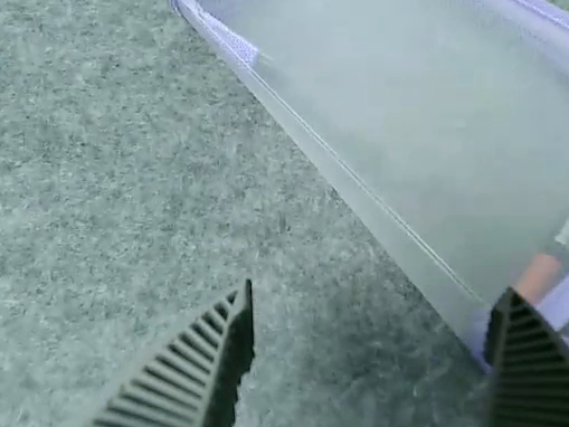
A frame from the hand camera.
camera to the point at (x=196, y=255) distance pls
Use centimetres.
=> 20.8 centimetres.
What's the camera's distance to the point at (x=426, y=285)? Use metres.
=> 0.201 metres.
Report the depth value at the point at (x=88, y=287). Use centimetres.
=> 20.3 centimetres.
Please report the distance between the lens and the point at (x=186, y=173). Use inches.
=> 8.7 inches.
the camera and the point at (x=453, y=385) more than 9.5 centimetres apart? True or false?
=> True.
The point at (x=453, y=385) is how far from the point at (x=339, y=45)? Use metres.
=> 0.163 metres.
